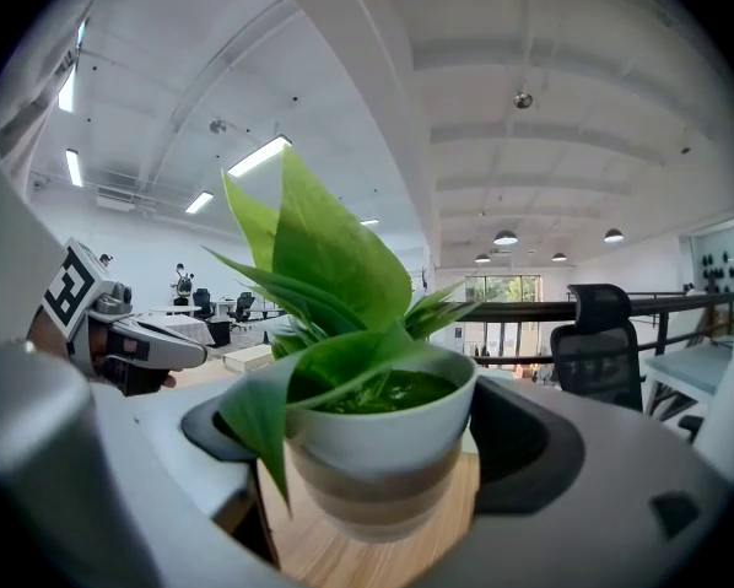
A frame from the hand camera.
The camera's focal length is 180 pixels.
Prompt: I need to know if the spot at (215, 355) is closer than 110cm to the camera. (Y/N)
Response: N.

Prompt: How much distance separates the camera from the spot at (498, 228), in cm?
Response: The distance between the lens and the spot at (498, 228) is 497.2cm.

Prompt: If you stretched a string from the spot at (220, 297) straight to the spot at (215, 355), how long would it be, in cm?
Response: The spot at (220, 297) and the spot at (215, 355) sit about 317.7cm from each other.

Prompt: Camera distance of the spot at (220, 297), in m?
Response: The camera is separated from the spot at (220, 297) by 4.767m.

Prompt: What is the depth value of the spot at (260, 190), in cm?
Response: The estimated depth of the spot at (260, 190) from the camera is 403.8cm.

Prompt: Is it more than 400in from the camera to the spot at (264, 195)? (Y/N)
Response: N.

